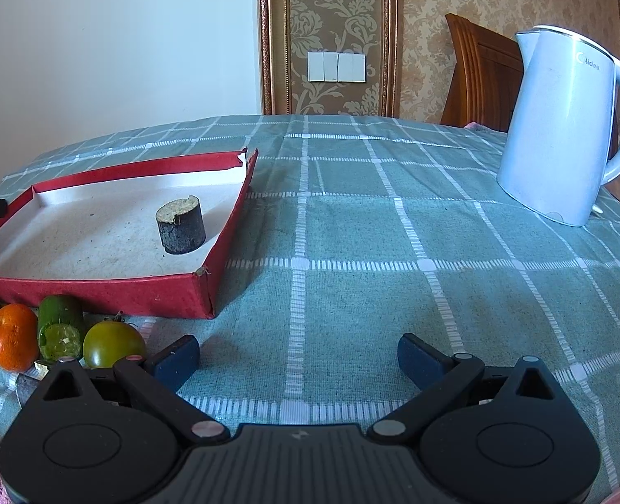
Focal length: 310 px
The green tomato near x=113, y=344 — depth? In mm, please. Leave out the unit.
118
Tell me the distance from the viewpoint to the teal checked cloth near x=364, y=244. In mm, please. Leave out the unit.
231
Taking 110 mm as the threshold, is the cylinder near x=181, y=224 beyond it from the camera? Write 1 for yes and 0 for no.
1
